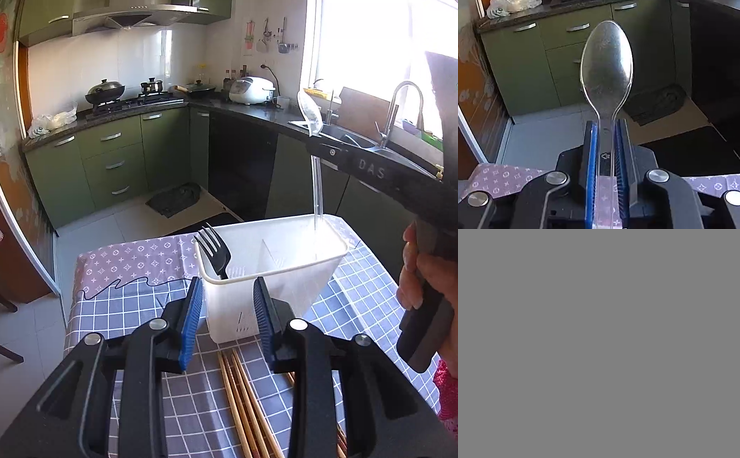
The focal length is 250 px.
- Are the camera and the spot at pixel [642, 58] less than 4 m apart? Answer yes or no.
- yes
- Need to know the nearer one: the spot at pixel [548, 215] or the spot at pixel [502, 157].
- the spot at pixel [548, 215]
- Which of the spot at pixel [523, 122] and the spot at pixel [517, 14] is the camera farther from?
- the spot at pixel [523, 122]
- What depth does the camera see the spot at pixel [475, 1] at? Roughly is fine.
- approximately 1.5 m
- Tell me the distance from the camera to the spot at pixel [585, 157]. Roughly is fine.
- approximately 0.1 m
